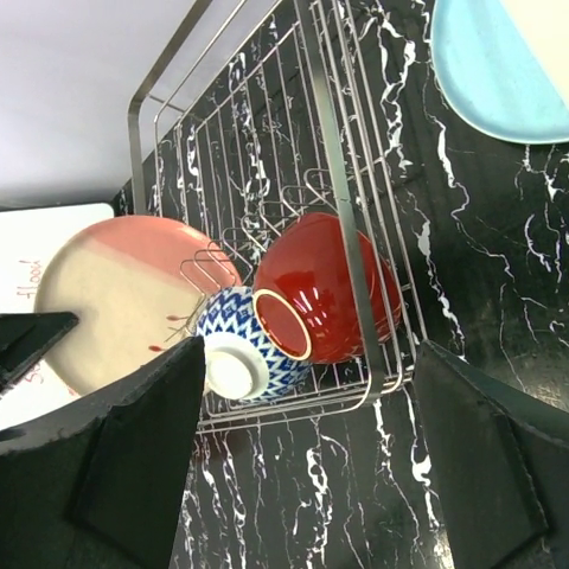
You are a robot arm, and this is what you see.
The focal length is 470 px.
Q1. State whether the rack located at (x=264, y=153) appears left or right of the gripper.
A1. Left

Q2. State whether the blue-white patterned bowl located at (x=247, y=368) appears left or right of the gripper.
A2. Left

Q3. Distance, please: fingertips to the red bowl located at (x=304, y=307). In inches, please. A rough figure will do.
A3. 6 inches

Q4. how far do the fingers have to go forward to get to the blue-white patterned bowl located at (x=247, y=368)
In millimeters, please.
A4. 112 millimeters

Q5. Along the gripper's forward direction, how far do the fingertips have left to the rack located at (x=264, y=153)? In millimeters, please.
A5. 390 millimeters

